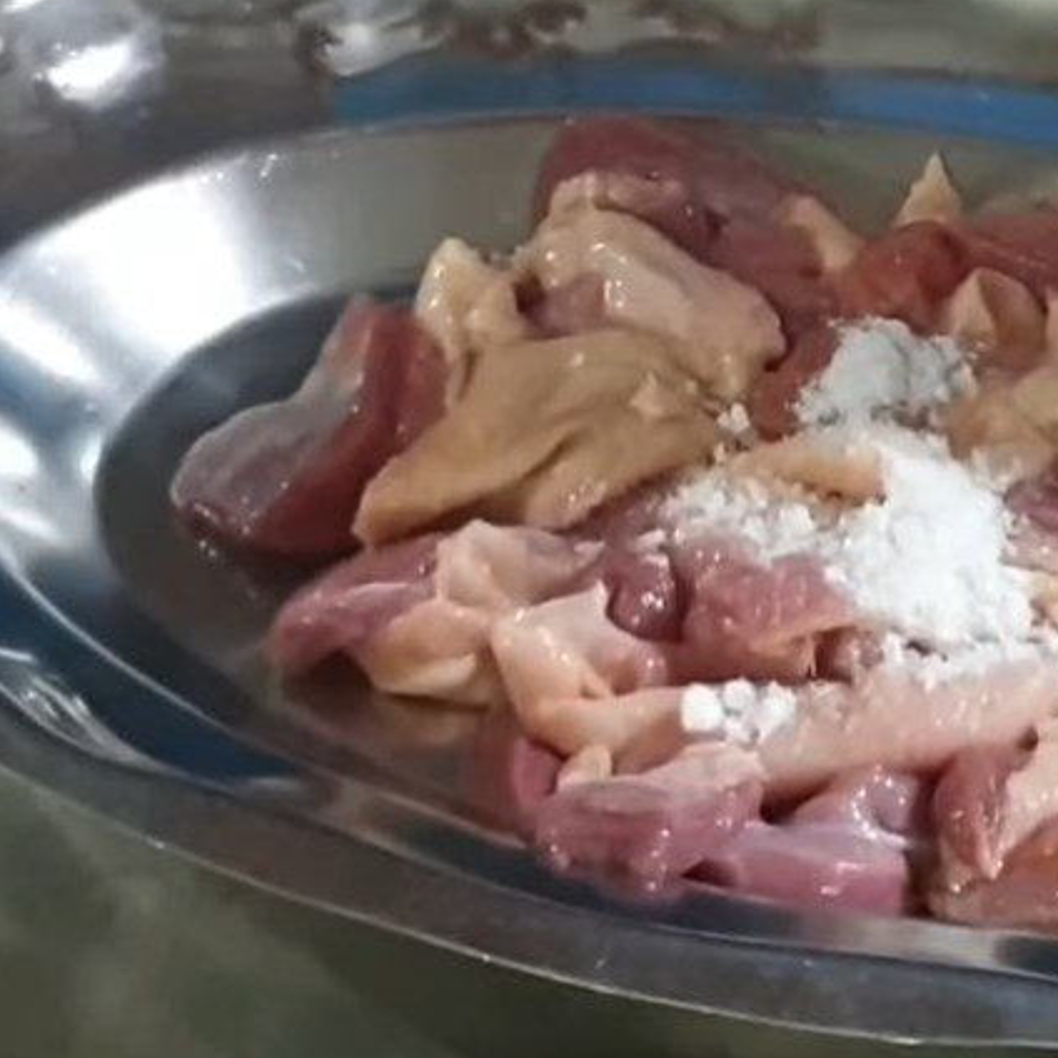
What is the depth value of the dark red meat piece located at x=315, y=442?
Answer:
I'd say 560 millimetres.
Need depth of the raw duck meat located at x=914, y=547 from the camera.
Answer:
Estimated at 541 millimetres.
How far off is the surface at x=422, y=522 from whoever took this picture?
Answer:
Its depth is about 554 millimetres.
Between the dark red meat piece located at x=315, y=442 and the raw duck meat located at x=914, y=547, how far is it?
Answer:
It comes to 75 millimetres.
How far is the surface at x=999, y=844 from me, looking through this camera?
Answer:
It's about 511 millimetres away.
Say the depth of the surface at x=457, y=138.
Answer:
Looks like 624 millimetres.
